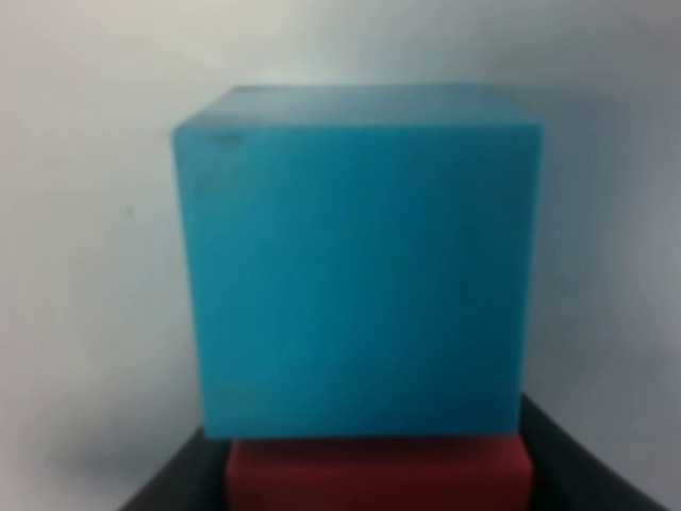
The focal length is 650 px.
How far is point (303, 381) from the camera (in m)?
0.082
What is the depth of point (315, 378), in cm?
8.2
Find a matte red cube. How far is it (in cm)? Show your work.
Pixel: (378, 474)
Endpoints: (226, 472), (532, 472)
Apparent span = 532 - 226 = 306 px
Real span ~ 4.1 cm
Distance from the camera = focal length * real span / apparent span = 650 * 4.1 / 306 = 8.7 cm
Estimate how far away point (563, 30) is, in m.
0.105
